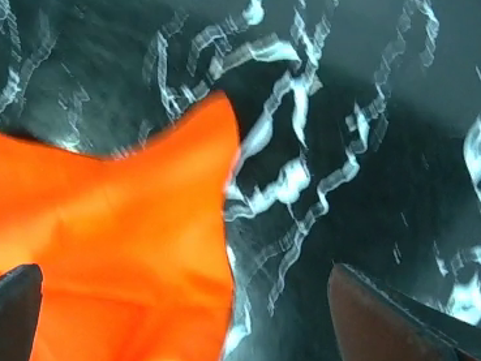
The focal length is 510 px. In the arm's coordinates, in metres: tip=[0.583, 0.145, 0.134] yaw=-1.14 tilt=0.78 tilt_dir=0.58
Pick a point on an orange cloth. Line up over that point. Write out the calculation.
Orange cloth: at (124, 233)
Where the gripper would land: (220, 224)
Offset right in the picture ≈ -0.044 m
Offset up in the picture ≈ -0.003 m
Picture right, in the arm's axes = (cos(yaw), sin(yaw)) = (cos(-1.14), sin(-1.14)) = (0.418, -0.909)
Picture up, in the arm's axes = (-sin(yaw), cos(yaw)) = (0.909, 0.418)
Move = offset right × picture right + offset up × picture up = -0.044 × (0.418, -0.909) + (-0.003) × (0.909, 0.418) = (-0.021, 0.039) m
Goal = tip + move = (0.583, 0.145) + (-0.021, 0.039) = (0.562, 0.184) m
Length of the move = √((-0.021)² + 0.039²) = 0.044 m
Lined up before the move (within 0.02 m)? 0.044 ≥ 0.02, so no
